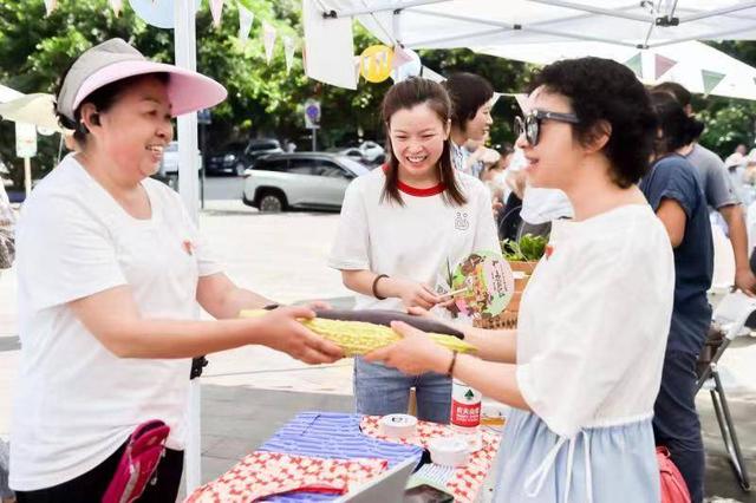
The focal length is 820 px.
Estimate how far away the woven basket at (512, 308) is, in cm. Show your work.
Edge pixels: (515, 260), (492, 328)
Actual size ≈ 26.8 cm
Apparent size = √((515 - 492)² + (328 - 260)²) = 72 px
Distance from the camera = focal length × actual size / apparent size = 820 × 26.8 / 72 = 305.2 cm
